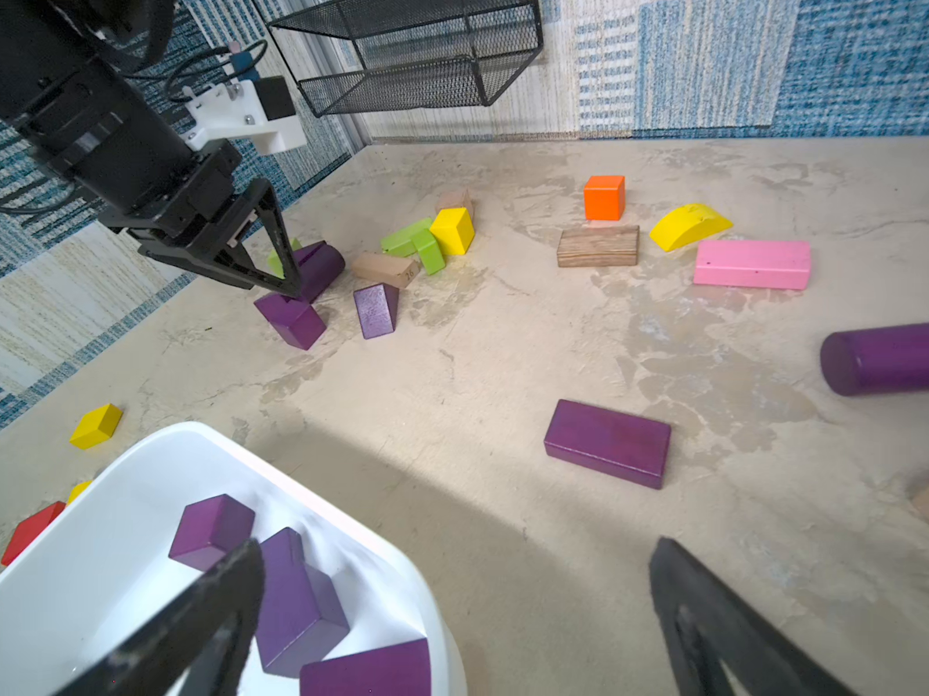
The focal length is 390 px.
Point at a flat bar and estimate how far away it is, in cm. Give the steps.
Pixel: (607, 443)
Edge pixels: (600, 472), (617, 411)
Size in the image = √((617 − 600)² + (472 − 411)²) = 63 px
Actual size ≈ 3.2 cm
Depth = focal length × actual size / size in the image = 390 × 3.2 / 63 = 19.8 cm
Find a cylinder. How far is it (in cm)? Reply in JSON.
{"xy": [921, 354], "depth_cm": 17.5}
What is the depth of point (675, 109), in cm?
42.1
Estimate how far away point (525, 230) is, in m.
0.377
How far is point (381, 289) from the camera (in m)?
0.336
